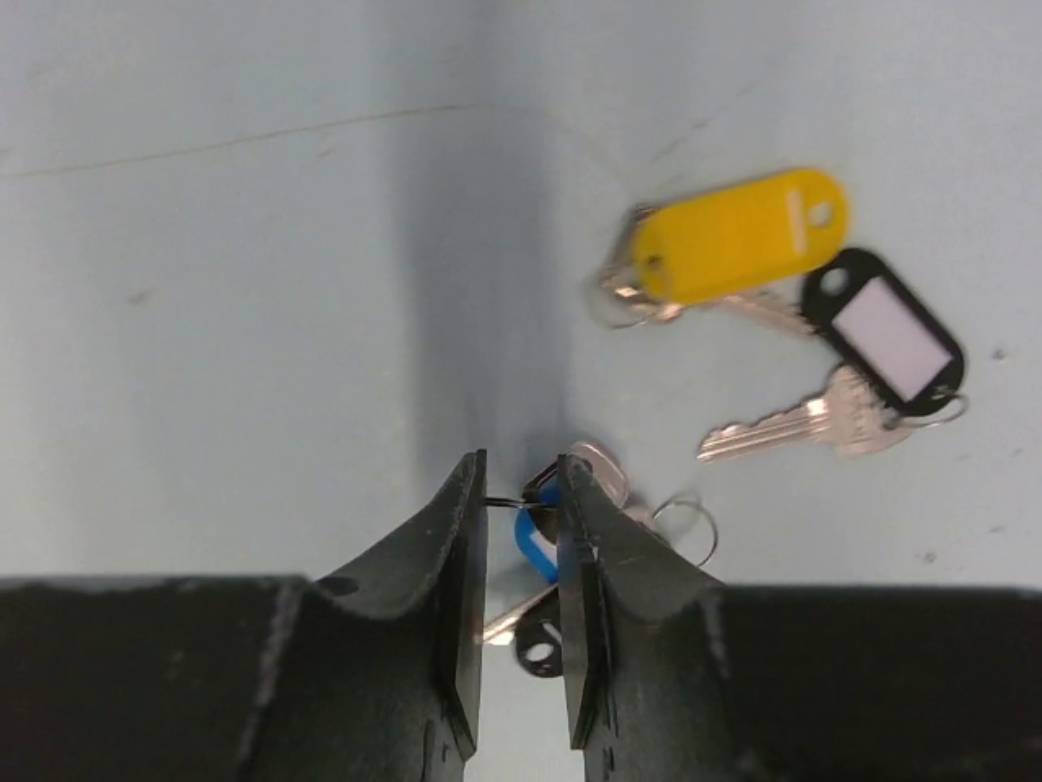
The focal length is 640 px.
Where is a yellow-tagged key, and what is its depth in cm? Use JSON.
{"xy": [733, 240], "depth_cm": 14.1}
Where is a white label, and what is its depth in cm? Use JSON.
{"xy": [876, 325], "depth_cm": 15.1}
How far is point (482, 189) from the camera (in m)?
0.142
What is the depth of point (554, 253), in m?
0.147
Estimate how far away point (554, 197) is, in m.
0.144
